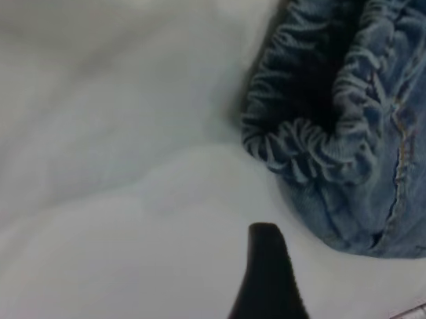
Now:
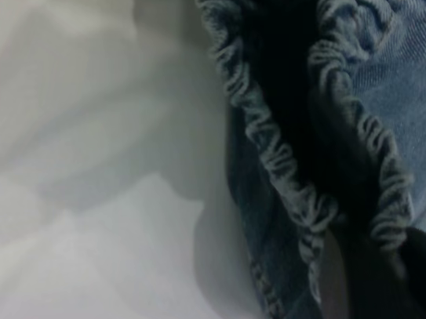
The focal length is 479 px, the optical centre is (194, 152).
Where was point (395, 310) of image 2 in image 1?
on the gripper
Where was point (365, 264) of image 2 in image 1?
on the gripper
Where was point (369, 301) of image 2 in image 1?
on the gripper
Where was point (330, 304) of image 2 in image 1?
on the gripper
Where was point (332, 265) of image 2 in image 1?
on the gripper
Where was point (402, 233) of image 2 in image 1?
moved
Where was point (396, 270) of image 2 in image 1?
on the gripper
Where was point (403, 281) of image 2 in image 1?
on the gripper
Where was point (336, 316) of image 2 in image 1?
on the gripper
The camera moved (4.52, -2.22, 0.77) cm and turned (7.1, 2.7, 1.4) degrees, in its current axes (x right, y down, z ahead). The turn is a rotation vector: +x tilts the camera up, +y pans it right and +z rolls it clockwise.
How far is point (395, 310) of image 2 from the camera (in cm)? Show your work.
In image 1: it moves with the camera, so can't triangulate
Estimated depth ≈ 8.8 cm
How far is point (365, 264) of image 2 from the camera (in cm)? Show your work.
In image 1: it moves with the camera, so can't triangulate
Estimated depth ≈ 10.4 cm
